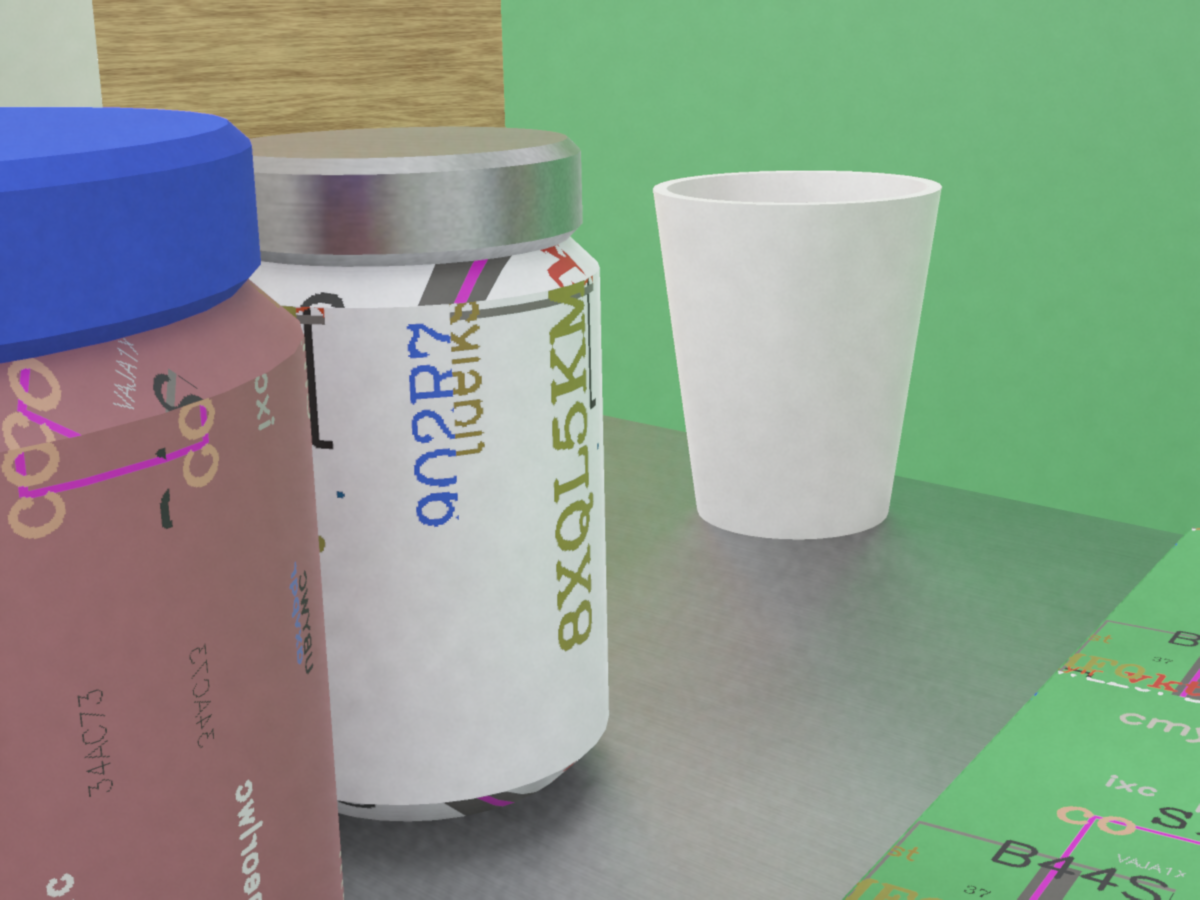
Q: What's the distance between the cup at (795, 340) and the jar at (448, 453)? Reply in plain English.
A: My estimate is 145 millimetres.
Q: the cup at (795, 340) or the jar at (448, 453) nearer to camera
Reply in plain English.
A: Closer: the jar
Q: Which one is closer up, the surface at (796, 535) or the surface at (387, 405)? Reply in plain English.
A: It looks like the surface at (387, 405) is nearer.
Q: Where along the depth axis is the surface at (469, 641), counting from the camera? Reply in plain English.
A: It's about 241 millimetres away.
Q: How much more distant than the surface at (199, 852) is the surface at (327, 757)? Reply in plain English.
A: Just about 25 millimetres.
